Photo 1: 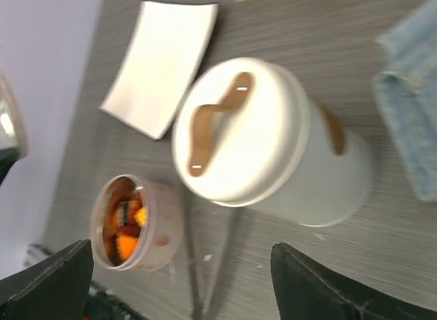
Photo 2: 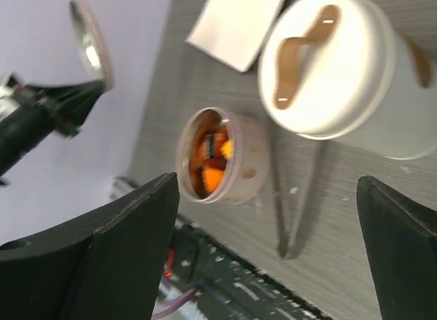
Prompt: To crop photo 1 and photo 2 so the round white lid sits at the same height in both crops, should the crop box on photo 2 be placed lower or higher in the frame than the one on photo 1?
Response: higher

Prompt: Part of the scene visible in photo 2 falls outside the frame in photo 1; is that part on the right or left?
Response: left

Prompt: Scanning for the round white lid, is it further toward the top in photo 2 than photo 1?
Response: yes

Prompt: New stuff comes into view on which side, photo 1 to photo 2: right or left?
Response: left

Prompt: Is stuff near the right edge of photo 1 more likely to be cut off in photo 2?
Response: yes

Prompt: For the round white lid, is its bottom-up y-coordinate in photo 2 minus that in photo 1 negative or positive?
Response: positive

